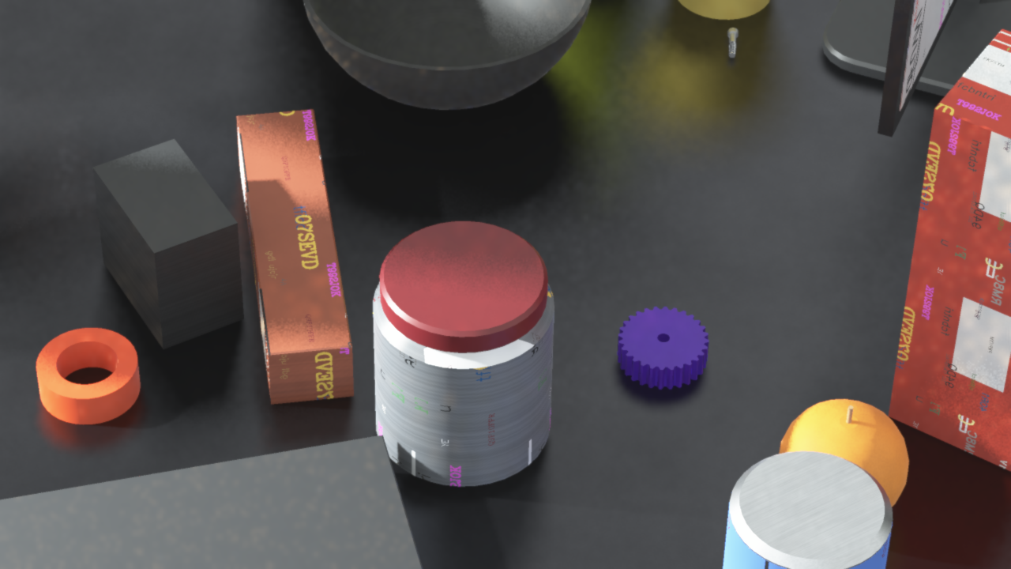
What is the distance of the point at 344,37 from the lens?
66.75 inches

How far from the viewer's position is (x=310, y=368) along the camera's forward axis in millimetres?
1488

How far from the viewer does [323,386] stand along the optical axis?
1499 mm

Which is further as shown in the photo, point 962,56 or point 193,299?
point 962,56

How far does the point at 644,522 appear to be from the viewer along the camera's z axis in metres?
1.447

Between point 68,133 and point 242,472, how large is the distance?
0.314m

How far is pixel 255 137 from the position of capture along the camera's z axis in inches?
63.00

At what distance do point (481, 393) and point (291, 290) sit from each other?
0.151 meters

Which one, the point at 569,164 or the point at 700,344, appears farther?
the point at 569,164

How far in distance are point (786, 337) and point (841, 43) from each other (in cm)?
24.4

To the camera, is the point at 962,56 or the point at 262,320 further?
the point at 962,56

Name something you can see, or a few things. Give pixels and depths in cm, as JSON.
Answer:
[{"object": "jar", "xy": [464, 353], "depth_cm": 139.7}, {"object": "box", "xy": [295, 258], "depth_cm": 152.9}]

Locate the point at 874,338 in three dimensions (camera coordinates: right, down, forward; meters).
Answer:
(0.198, 0.029, 1.545)

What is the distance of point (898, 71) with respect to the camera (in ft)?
4.828

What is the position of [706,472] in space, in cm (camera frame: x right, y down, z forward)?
(10.3, 9.6, 147.2)

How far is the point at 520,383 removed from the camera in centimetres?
141.9

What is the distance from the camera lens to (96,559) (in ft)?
4.551

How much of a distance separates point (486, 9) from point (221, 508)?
17.37 inches
